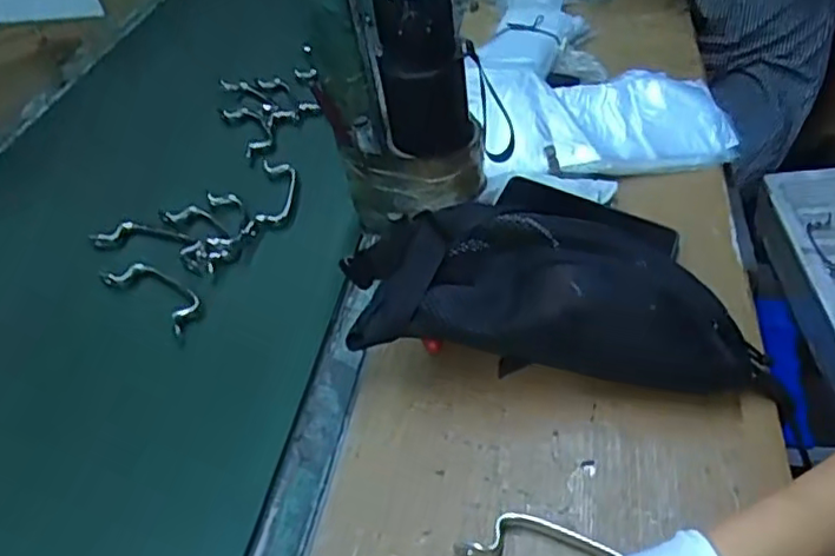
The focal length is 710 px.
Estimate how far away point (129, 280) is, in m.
0.641
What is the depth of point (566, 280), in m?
0.497
